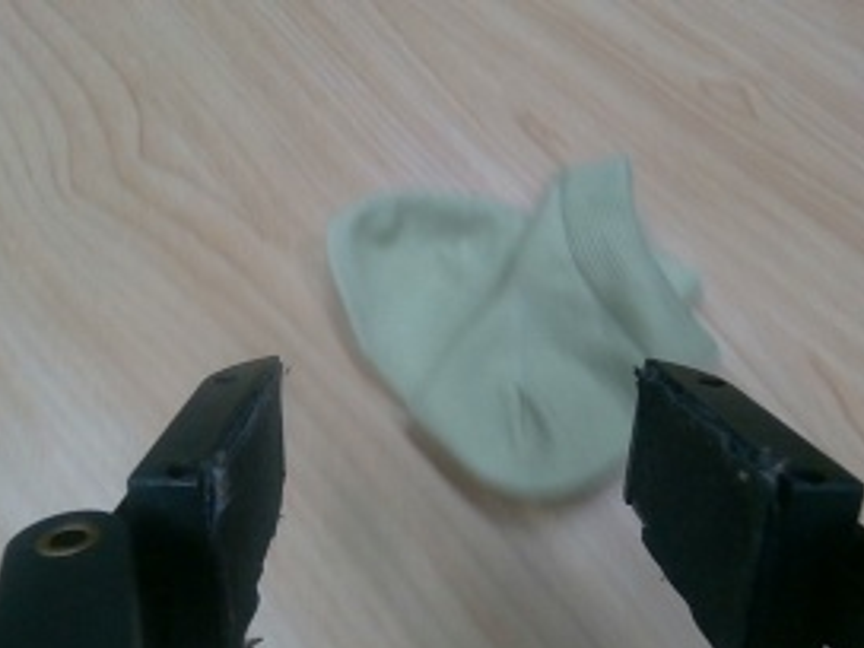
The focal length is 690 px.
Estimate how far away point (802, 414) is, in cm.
18.4
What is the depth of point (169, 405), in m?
0.197
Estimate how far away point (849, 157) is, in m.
0.217
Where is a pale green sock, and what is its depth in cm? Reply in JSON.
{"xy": [516, 309], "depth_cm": 18.6}
